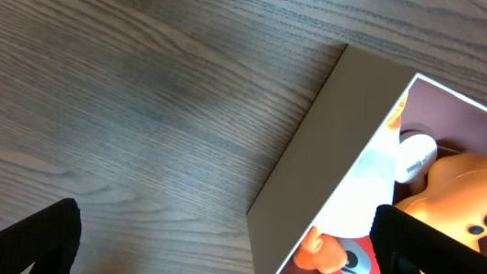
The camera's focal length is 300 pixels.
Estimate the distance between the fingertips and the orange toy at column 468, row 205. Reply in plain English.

The Euclidean distance from the gripper fingertips to the orange toy at column 468, row 205 is 9.3 in.

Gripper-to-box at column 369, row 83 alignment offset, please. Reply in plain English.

The planar move that aligns the end effector with the box is 3.7 in to the right and 0.1 in up.

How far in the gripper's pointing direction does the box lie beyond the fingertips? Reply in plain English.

Depth-wise, along the approach, the box lies in front of the fingers by 4.4 in.

